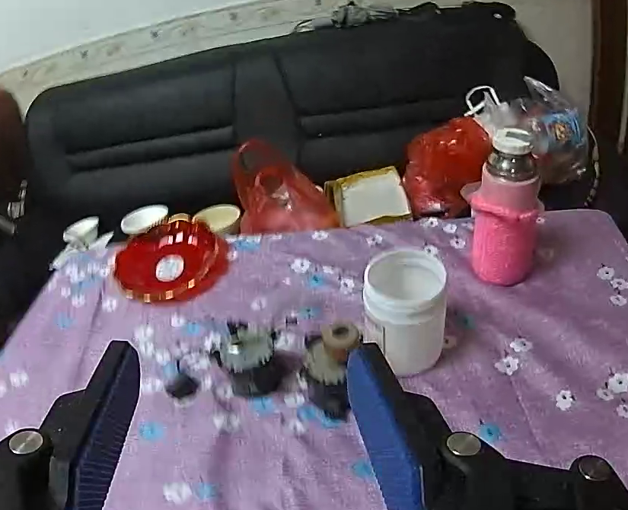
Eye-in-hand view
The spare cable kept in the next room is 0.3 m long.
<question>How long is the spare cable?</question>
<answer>The spare cable is 0.3 m long.</answer>
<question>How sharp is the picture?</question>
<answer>Slightly soft and grainy</answer>
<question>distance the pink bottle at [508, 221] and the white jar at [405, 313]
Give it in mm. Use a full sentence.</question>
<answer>The estimated distance from the white jar at [405, 313] to the pink bottle at [508, 221] is 182 mm.</answer>
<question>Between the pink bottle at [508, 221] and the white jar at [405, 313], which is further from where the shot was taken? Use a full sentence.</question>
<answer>Seen from the camera, of the white jar at [405, 313] and the pink bottle at [508, 221] the further one is the pink bottle.</answer>
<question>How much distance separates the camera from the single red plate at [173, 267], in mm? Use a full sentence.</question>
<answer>The distance from the camera to the single red plate at [173, 267] is 674 mm.</answer>
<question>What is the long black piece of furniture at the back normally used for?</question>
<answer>It is used for sitting on.</answer>
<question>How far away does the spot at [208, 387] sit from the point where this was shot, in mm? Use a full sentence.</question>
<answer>From where the picture was taken, the spot at [208, 387] is about 498 mm away.</answer>
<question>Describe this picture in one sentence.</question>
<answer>A gripper reaches over a table with a purple floral cloth holding a red dish, a white jar, a pink bottle and some small mechanical-looking parts, with a black sofa behind.</answer>
